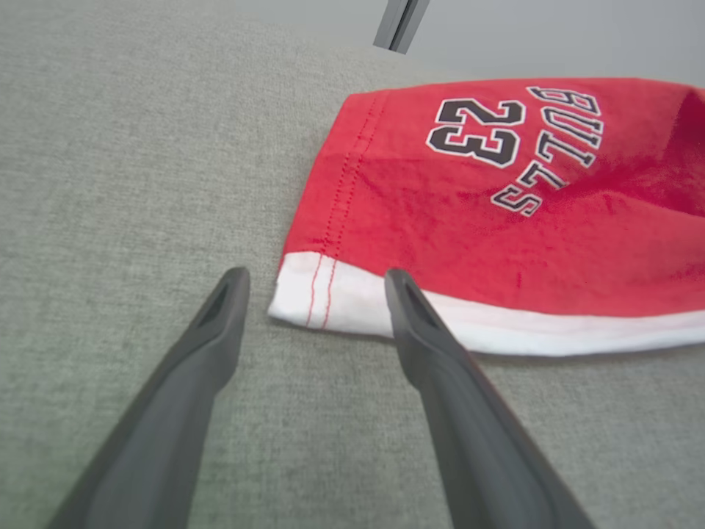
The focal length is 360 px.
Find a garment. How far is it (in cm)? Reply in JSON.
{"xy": [576, 203], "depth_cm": 15.1}
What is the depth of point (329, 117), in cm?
18.9
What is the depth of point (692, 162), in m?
0.145
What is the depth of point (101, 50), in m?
0.176
